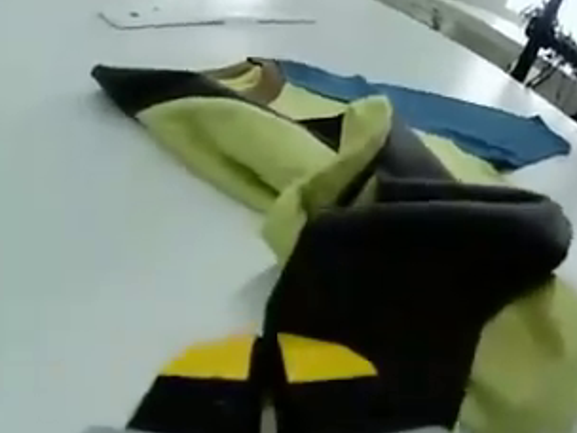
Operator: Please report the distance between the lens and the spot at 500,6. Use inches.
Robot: The spot at 500,6 lies at roughly 147.0in from the camera.
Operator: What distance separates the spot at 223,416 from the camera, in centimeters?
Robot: From the lens, the spot at 223,416 is about 7.5cm away.
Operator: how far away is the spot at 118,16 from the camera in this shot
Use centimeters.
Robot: The spot at 118,16 appears at a camera distance of 32.7cm.
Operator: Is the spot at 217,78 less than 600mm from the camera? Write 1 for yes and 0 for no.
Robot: 1
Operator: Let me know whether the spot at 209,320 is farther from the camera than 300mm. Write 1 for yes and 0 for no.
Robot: 0
